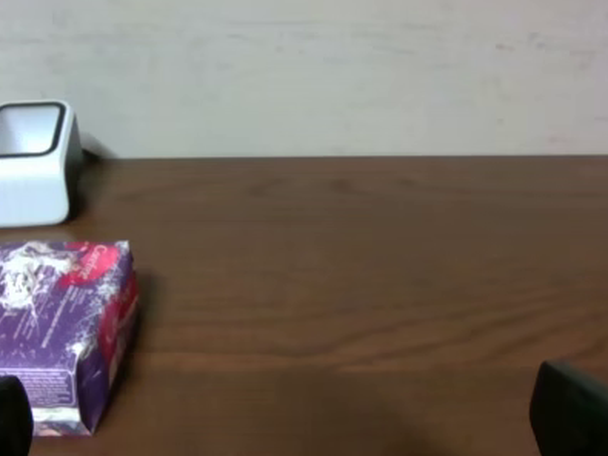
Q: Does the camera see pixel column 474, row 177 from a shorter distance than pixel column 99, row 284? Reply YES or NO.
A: NO
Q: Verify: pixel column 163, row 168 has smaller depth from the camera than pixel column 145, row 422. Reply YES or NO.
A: NO
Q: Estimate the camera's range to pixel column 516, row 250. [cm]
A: 45.2 centimeters
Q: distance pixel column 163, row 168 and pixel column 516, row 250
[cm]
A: 38.4 centimeters
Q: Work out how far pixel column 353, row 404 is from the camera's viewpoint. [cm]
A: 29.8 centimeters
